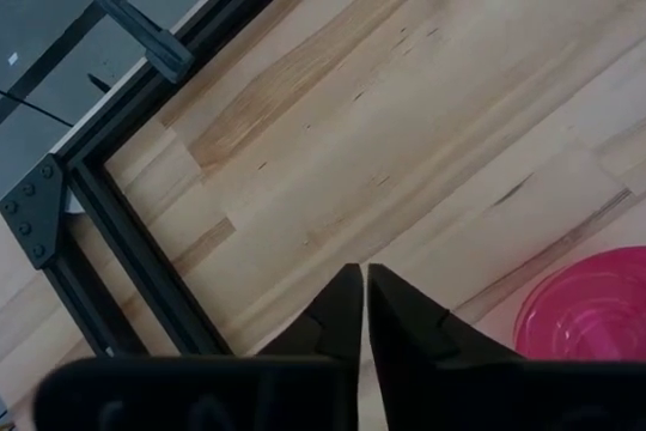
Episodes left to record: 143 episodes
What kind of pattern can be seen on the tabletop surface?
wood grain with dark streaks
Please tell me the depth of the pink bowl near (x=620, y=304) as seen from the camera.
about 219 mm
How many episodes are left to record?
143 episodes
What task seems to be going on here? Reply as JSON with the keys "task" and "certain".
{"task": "unclear, perhaps a gripper moving over a tabletop to handle something", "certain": false}
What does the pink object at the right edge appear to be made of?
plastic
